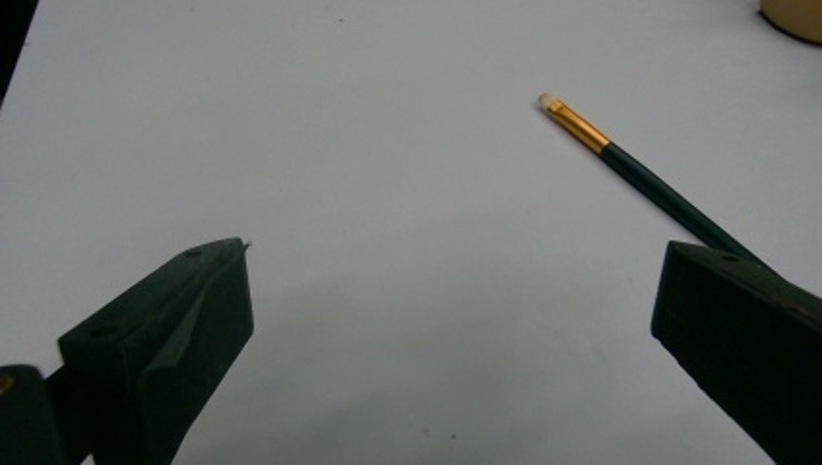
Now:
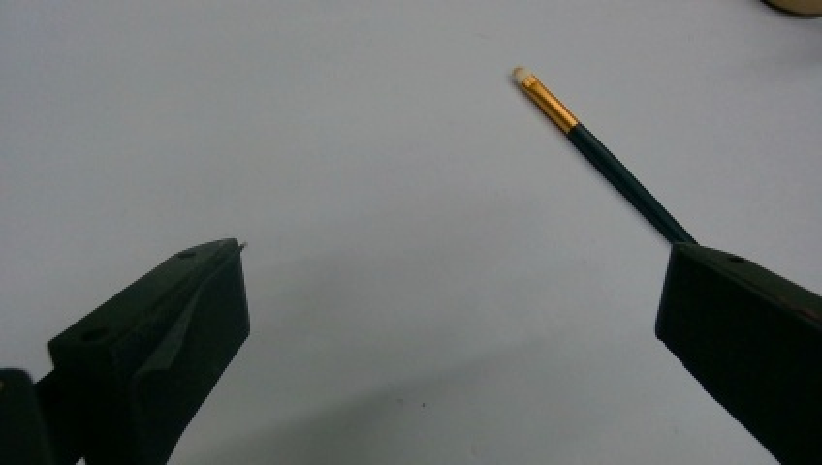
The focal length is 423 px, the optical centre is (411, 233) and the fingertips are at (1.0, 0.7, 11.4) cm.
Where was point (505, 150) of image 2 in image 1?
[533, 170]
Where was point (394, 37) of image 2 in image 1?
[417, 72]
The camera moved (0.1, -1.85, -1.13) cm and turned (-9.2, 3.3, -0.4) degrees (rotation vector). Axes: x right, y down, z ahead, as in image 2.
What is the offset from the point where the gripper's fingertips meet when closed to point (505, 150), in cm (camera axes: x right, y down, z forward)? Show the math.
In image 1: (533, 170)
Lens distortion: small
With the camera's turn undone = (533, 170) rotated by (9.2, -3.3, 0.4) degrees = (512, 101)
Parallax in y = 101 - 150 = -49 px
Pixels from centre = 101 - 233 = -132 px
Depth = (focal length × move down - pixels from centre × move ahead) / parallax = (423 × (-1.85) - (-132) × (-1.13)) / (-49) = (-782.55 - 149.16) / (-49) = -931.71 / (-49) = 19.0 cm
Right of the camera = (x - centre x) × depth / focal length = (505 - 411) × 19.0 / 423 = 4.2 cm
Down from the camera = (y - centre y) × depth / focal length = (150 - 233) × 19.0 / 423 = -3.7 cm
Offset = (right, down, depth) - fingertips = (4.2, -3.7, 19.0) - (1.0, 0.7, 11.4) = (3.2, -4.4, 7.6) cm
Is that point where the fingertips would close? no
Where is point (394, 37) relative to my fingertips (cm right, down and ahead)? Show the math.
In image 1: (417, 72)
Lens distortion: small
With the camera's turn undone = (417, 72) rotated by (9.2, -3.3, 0.4) degrees = (394, -12)
Parallax in y = -12 - 37 = -49 px
Pixels from centre = -12 - 233 = -245 px
Depth = (focal length × move down - pixels from centre × move ahead) / parallax = (423 × (-1.85) - (-245) × (-1.13)) / (-49) = (-782.55 - 276.85) / (-49) = -1059.4 / (-49) = 21.6 cm
Right of the camera = (x - centre x) × depth / focal length = (394 - 411) × 21.6 / 423 = -0.9 cm
Down from the camera = (y - centre y) × depth / focal length = (37 - 233) × 21.6 / 423 = -10.0 cm
Offset = (right, down, depth) - fingertips = (-0.9, -10.0, 21.6) - (1.0, 0.7, 11.4) = (-1.9, -10.7, 10.2) cm
Is that point where the fingertips would close? no
